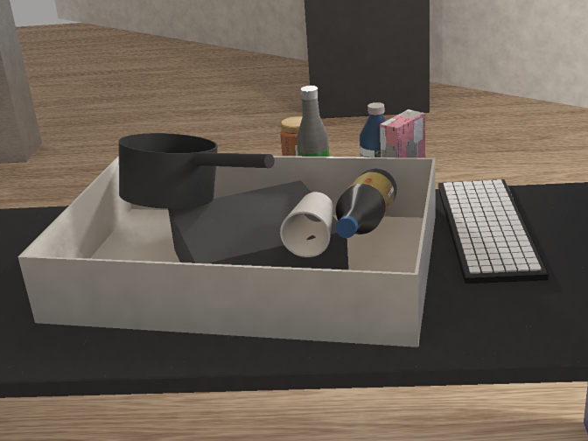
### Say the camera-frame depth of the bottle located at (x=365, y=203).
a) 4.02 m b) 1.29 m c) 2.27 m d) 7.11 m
b

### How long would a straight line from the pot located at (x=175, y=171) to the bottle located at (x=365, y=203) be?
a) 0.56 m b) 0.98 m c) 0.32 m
c

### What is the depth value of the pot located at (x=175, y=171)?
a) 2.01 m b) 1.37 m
b

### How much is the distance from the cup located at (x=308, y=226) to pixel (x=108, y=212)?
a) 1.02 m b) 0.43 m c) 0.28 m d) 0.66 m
b

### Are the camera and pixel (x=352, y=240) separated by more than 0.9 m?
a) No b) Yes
b

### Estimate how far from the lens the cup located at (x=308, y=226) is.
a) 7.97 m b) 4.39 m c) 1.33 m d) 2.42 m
c

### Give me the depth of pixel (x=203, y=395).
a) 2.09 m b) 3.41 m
a

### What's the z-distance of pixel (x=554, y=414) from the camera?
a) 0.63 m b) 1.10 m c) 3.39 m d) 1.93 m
d

